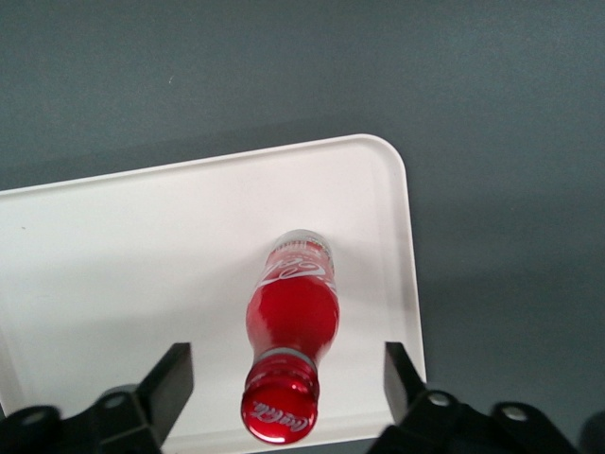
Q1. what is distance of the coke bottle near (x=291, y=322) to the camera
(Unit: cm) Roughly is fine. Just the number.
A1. 17

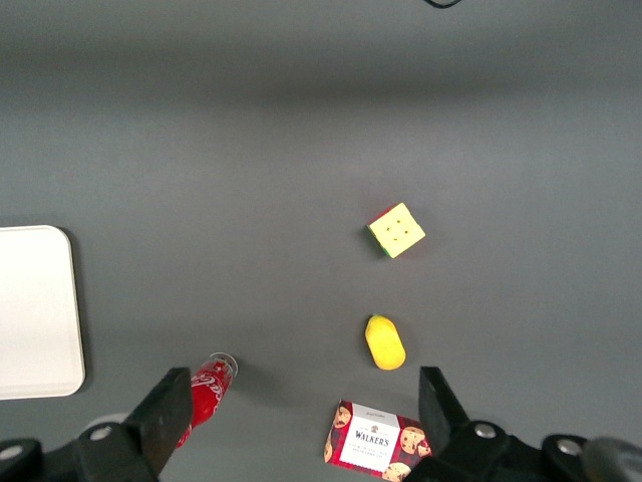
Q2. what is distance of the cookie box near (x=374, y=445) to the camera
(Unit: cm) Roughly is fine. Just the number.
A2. 58

